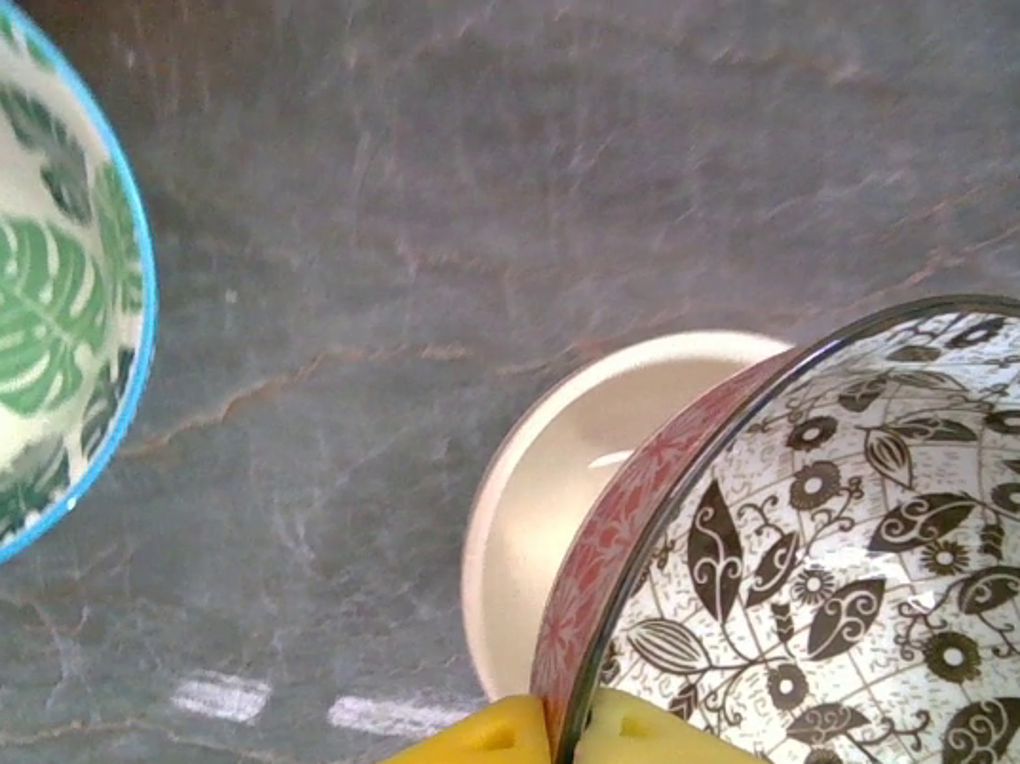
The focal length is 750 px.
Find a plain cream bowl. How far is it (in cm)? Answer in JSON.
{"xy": [555, 474], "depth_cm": 21.4}
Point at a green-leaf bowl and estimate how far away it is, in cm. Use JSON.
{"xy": [33, 341], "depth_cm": 17.2}
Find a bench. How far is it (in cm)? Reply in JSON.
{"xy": [536, 170], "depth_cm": 22.1}
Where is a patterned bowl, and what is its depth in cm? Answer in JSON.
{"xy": [897, 626], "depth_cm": 15.0}
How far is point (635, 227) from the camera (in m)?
0.23
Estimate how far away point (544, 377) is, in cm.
22.6
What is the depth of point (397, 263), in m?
0.22
